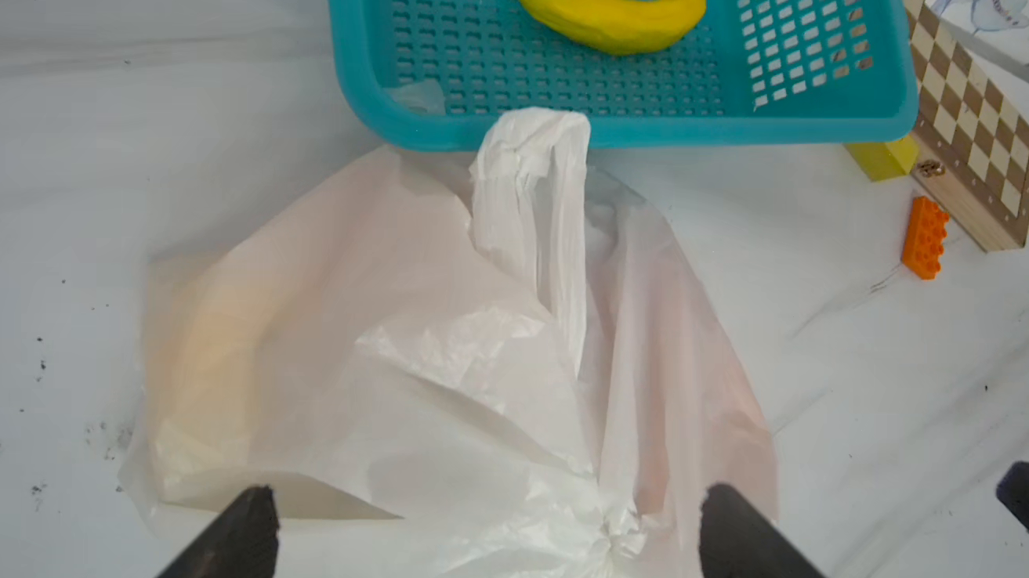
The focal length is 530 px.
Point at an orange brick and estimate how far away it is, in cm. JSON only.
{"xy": [929, 220], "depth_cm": 46.4}
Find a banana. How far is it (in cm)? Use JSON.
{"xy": [625, 27], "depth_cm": 34.1}
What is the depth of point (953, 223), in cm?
49.7
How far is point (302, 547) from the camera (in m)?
0.178
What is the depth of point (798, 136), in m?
0.285
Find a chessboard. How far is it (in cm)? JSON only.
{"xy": [976, 171], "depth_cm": 47.2}
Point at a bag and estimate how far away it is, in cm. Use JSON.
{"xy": [474, 383], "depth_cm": 17.7}
